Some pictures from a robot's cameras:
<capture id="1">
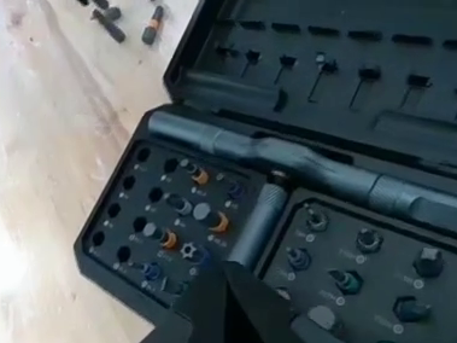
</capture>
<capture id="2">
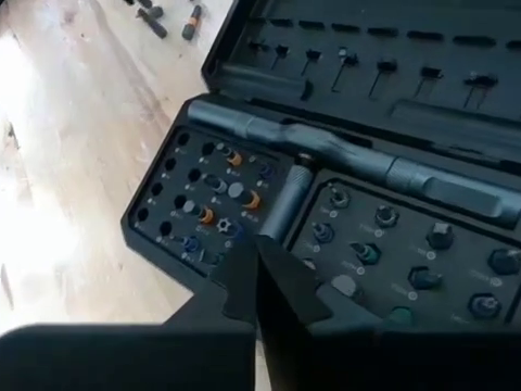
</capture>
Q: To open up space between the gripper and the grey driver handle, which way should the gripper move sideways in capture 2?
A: Left.
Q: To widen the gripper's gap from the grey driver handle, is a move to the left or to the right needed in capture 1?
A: Left.
